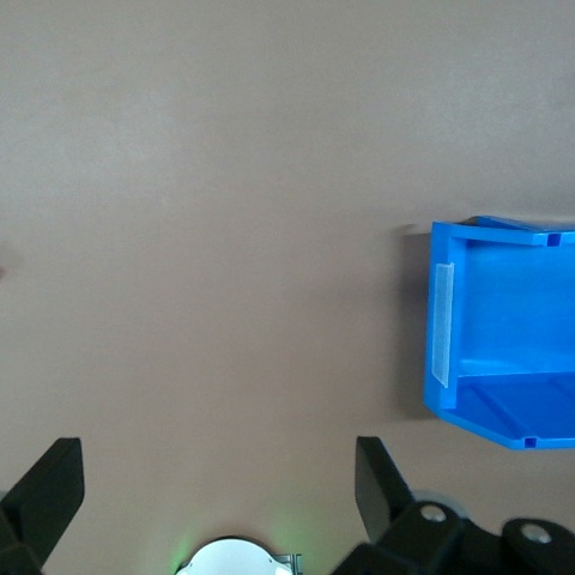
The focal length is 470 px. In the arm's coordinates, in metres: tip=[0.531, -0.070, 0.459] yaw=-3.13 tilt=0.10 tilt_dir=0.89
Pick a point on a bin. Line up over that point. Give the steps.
Bin: at (509, 234)
Where the gripper would land: (262, 285)
Error right in the image ≈ 0.254 m
Error up in the image ≈ 0.067 m
Image right, in the arm's axes = (cos(yaw), sin(yaw)) = (cos(-3.13), sin(-3.13)) = (-1.000, -0.012)
Image up, in the arm's axes = (-sin(yaw), cos(yaw)) = (0.012, -1.000)
Move = error right × image right + error up × image up = 0.254 × (-1.000, -0.012) + 0.067 × (0.012, -1.000) = (-0.253, -0.070) m
Target = tip + move = (0.531, -0.070) + (-0.253, -0.070) = (0.278, -0.140) m
Length of the move = √((-0.253)² + (-0.070)²) = 0.263 m
Lined up to begin with (within 0.02 m)? 0.263 ≥ 0.02, so no
